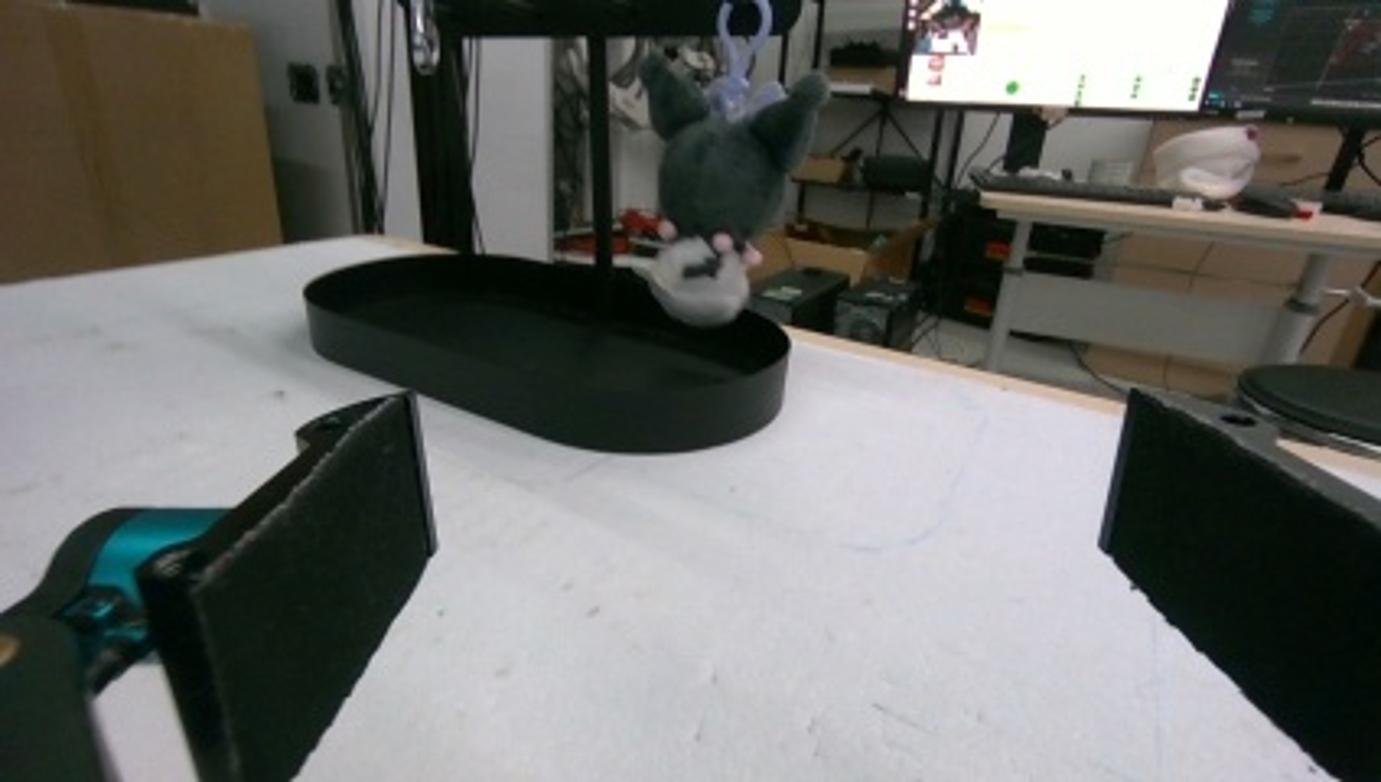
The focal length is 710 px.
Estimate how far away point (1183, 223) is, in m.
1.183
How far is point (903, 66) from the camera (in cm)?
158.5
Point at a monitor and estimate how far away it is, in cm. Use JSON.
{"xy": [1089, 57], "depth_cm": 143.4}
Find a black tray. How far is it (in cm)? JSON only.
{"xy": [545, 347], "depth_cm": 41.8}
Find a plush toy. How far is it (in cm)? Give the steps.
Location: (734, 138)
Edges: (703, 325), (732, 99)
Apparent size = √((732 − 703)² + (325 − 99)²) = 228 px
Real size ≈ 10.9 cm
Distance from the camera = focal length × real size ÷ apparent size = 710 × 10.9 ÷ 228 = 33.9 cm
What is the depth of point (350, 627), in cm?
6.8
